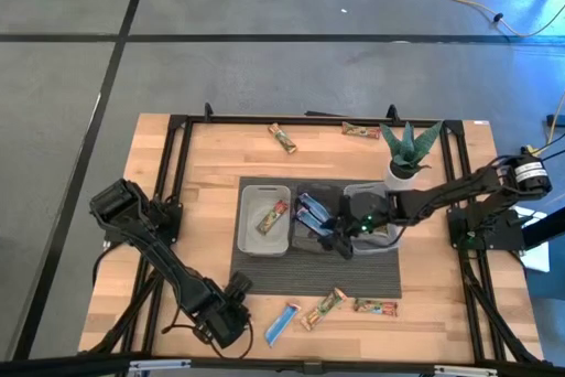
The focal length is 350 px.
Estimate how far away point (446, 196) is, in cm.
74.2
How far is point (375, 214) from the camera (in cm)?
77.9
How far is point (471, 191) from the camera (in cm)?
70.5
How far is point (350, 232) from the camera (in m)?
0.878
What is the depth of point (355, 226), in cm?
86.6
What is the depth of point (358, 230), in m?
0.871
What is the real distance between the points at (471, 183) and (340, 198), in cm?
29.7
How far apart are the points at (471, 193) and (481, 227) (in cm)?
24.7
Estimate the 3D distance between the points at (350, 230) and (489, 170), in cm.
34.5
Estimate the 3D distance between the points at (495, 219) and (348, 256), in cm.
38.7
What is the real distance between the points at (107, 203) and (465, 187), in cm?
70.1
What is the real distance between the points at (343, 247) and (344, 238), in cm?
2.4
